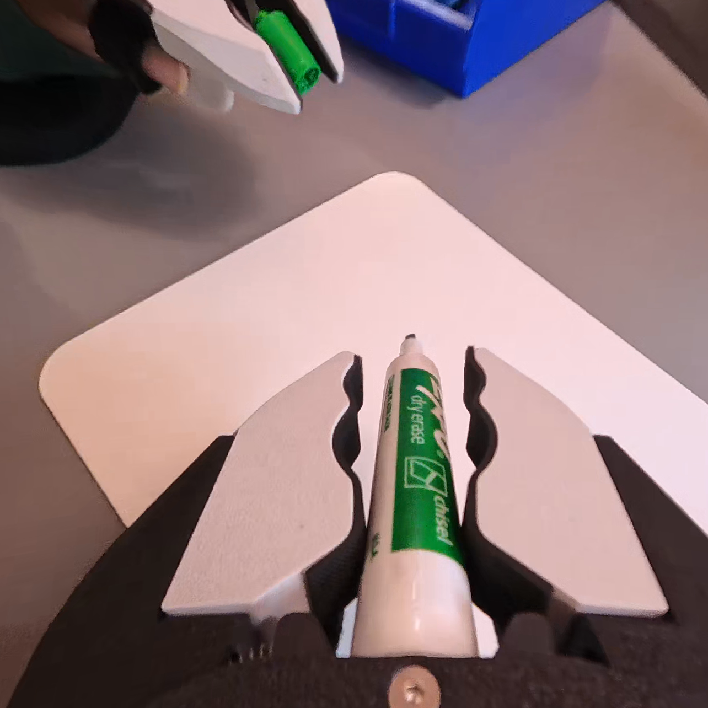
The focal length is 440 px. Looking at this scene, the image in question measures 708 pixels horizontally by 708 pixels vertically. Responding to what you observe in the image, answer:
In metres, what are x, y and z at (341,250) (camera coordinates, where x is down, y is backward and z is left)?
(-0.057, -0.259, 0.004)

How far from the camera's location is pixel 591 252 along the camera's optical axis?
0.829 feet

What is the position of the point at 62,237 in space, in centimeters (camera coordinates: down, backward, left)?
(-6.1, -27.2, 15.4)

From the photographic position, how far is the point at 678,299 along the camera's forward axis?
0.762 ft

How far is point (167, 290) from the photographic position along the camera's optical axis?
247 mm

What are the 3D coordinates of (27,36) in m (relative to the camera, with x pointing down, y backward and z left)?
(-0.162, -0.270, 0.164)

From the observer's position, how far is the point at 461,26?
288 millimetres

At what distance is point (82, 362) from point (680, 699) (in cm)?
24.5

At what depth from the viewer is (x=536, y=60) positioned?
0.37 metres

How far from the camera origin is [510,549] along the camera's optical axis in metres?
0.07

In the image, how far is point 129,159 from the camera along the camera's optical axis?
306 mm

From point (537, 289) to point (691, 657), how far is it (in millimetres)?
214

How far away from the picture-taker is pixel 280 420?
0.10 metres

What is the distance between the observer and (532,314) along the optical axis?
23.0cm

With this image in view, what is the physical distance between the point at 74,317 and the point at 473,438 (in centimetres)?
21.8

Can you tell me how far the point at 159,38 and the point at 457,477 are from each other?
20.9 cm

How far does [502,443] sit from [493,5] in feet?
1.02
